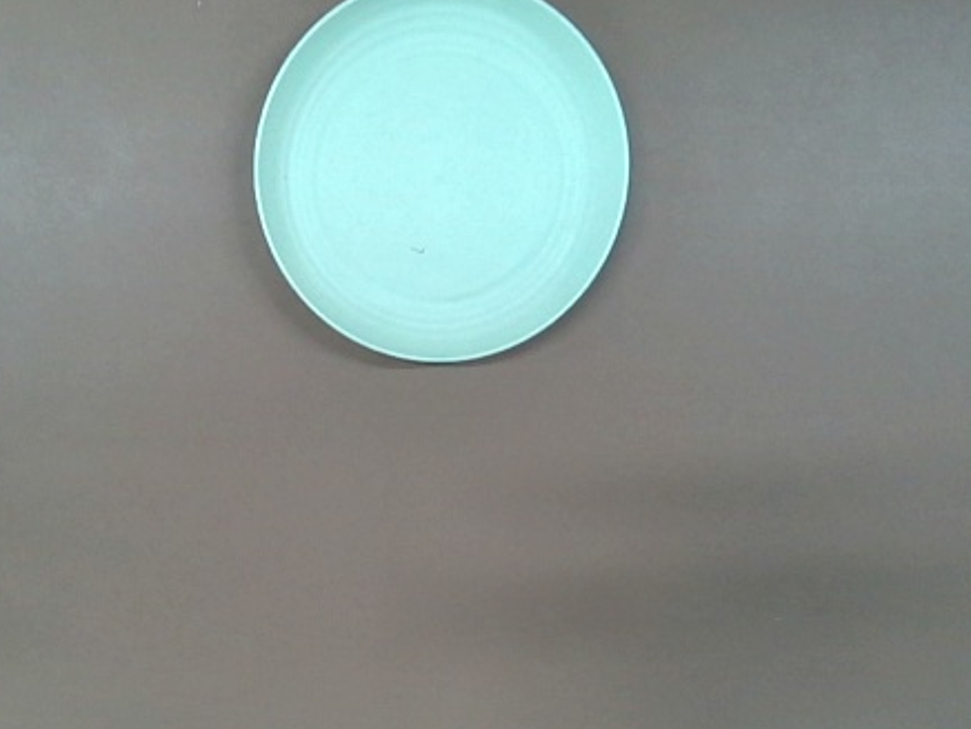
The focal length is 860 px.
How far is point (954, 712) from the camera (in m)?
0.601
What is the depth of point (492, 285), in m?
0.547
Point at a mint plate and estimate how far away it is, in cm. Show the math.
Pixel: (443, 165)
Edge pixels: (254, 167), (629, 167)
Apparent size = 629 - 254 = 375 px
Actual size ≈ 22.9 cm
Depth = focal length × actual size / apparent size = 860 × 22.9 / 375 = 52.5 cm
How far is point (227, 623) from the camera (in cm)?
59.6
